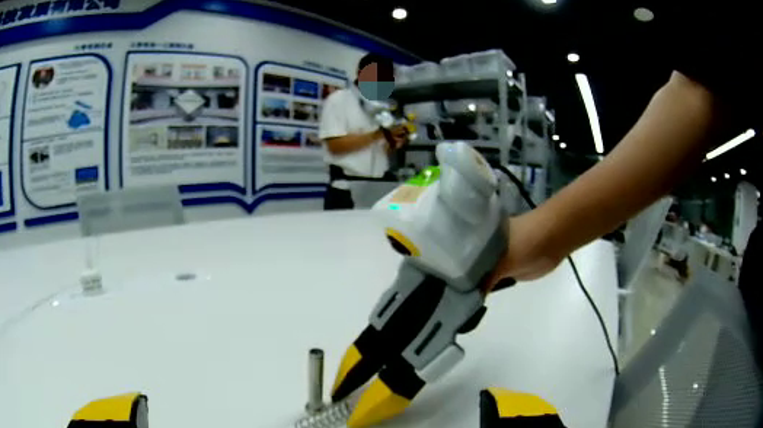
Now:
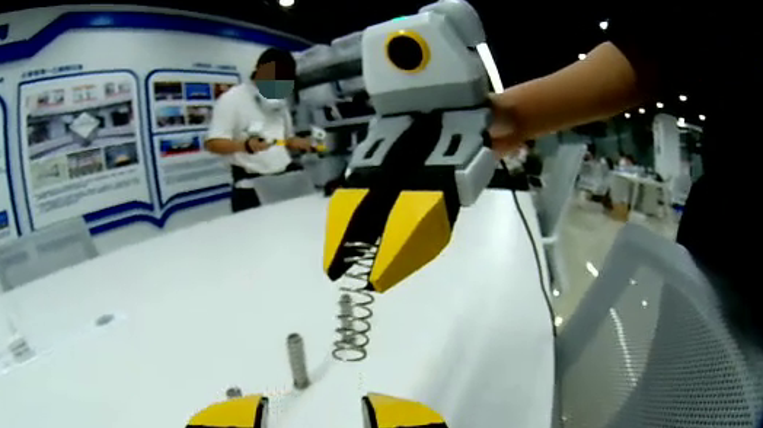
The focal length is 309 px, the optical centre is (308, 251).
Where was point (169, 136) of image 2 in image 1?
[272, 126]
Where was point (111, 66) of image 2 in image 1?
[222, 50]
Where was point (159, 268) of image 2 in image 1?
[246, 244]
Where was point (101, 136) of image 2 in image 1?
[204, 114]
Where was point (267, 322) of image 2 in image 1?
[346, 309]
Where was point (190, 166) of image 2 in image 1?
[288, 159]
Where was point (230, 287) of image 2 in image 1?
[315, 273]
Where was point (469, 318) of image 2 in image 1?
[539, 345]
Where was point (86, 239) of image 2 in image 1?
[177, 208]
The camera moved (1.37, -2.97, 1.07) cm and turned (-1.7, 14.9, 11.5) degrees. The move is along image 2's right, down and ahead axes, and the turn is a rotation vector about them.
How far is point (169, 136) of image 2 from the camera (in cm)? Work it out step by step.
Match in image 1: (272, 126)
Lens distortion: too large to triangulate
Depth: about 211.1 cm
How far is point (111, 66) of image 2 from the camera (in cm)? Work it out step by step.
Match in image 1: (222, 50)
Lens distortion: too large to triangulate
Depth: about 160.3 cm
